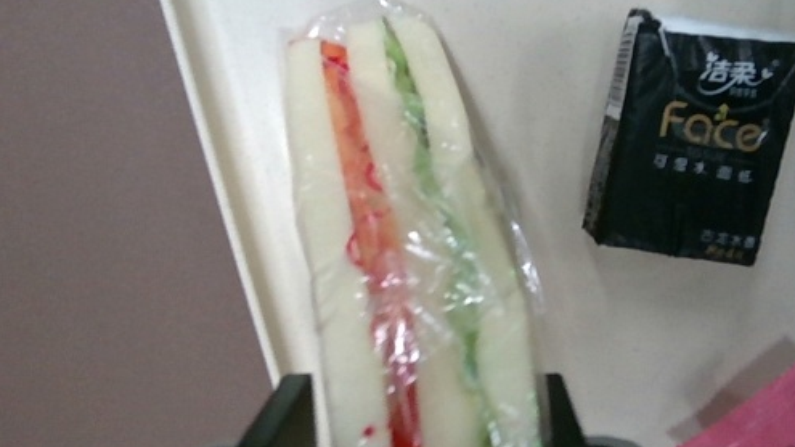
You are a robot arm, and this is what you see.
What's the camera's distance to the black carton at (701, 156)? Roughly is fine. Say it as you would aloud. eighteen centimetres
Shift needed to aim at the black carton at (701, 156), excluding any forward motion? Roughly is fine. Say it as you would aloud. eight centimetres right / six centimetres up
